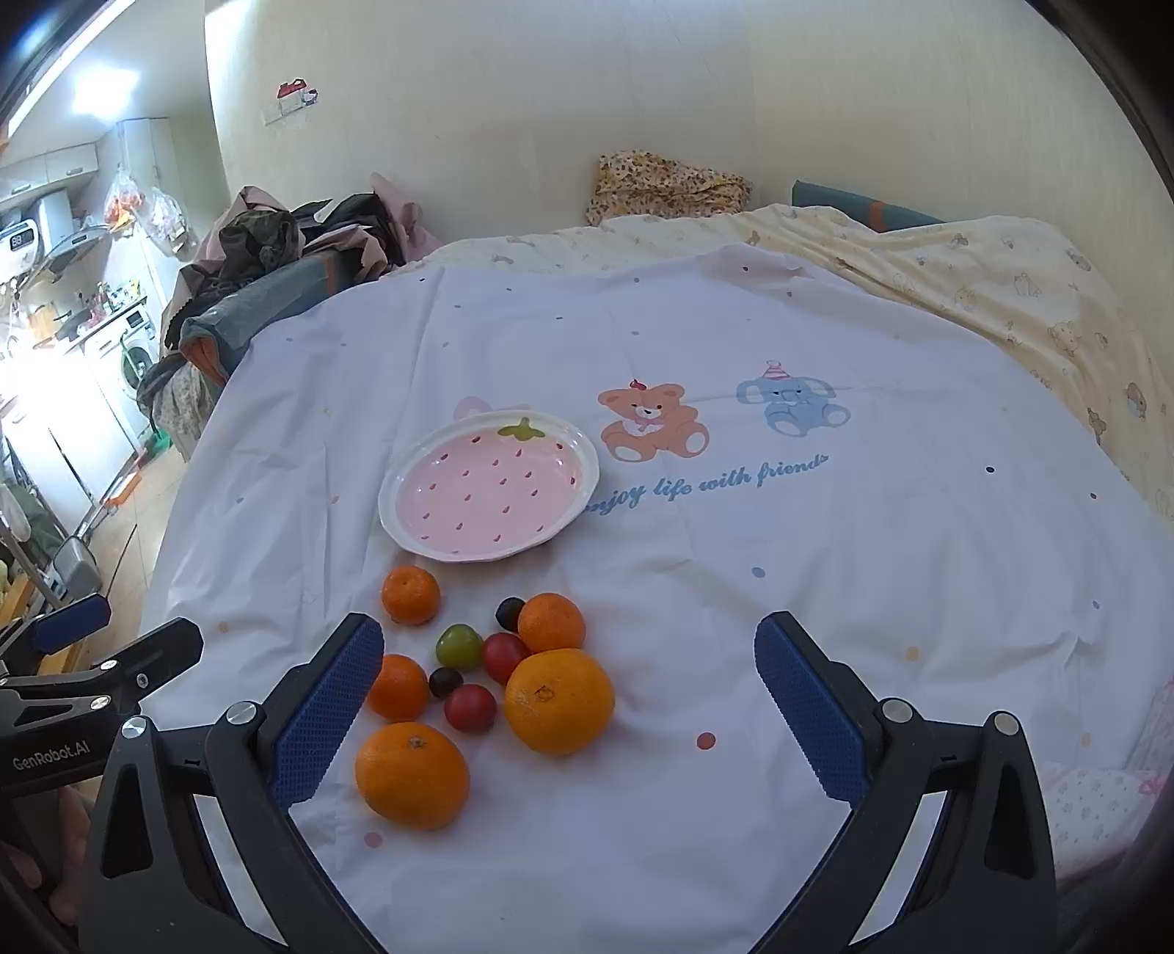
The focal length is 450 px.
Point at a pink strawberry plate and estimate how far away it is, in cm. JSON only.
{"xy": [491, 485], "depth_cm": 42.6}
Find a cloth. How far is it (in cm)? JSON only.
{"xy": [637, 183], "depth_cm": 133.4}
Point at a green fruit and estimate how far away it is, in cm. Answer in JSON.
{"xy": [458, 647], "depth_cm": 27.8}
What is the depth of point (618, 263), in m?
0.899
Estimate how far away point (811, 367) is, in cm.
49.3
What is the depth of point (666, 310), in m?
0.657
